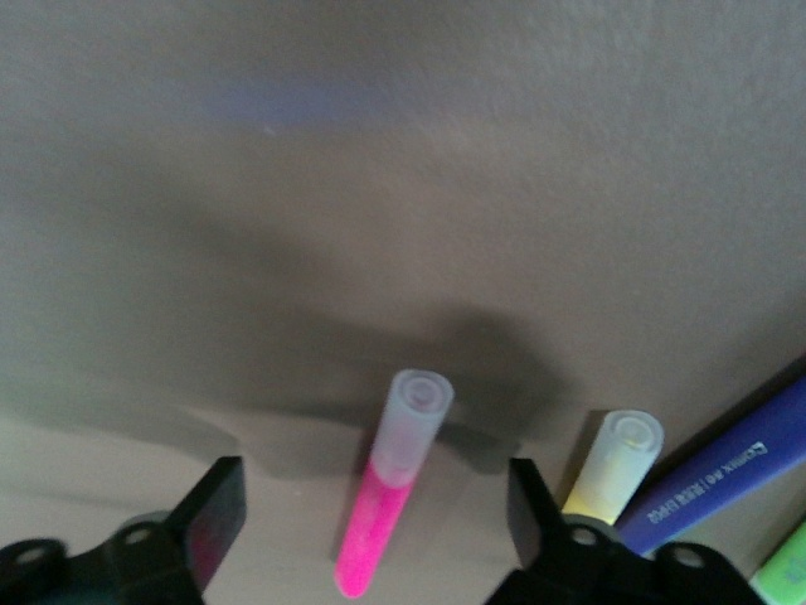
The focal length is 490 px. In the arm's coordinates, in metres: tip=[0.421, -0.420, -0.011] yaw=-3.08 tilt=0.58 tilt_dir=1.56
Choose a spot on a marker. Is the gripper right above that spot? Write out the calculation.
Marker: pixel (379, 531)
Where the gripper would land: (376, 492)
Error right in the image ≈ 0.002 m
Error up in the image ≈ 0.002 m
Image right, in the arm's axes = (cos(yaw), sin(yaw)) = (cos(-3.08), sin(-3.08)) = (-0.998, -0.062)
Image up, in the arm's axes = (-sin(yaw), cos(yaw)) = (0.062, -0.998)
Move = error right · image right + error up · image up = 0.002 · (-0.998, -0.062) + 0.002 · (0.062, -0.998) = (-0.002, -0.002) m
New position = tip + move = (0.421, -0.420) + (-0.002, -0.002) = (0.419, -0.422) m
Distance to move = √((-0.002)² + (-0.002)²) = 0.003 m
Lined up (within 0.02 m)? 0.003 < 0.02, so yes
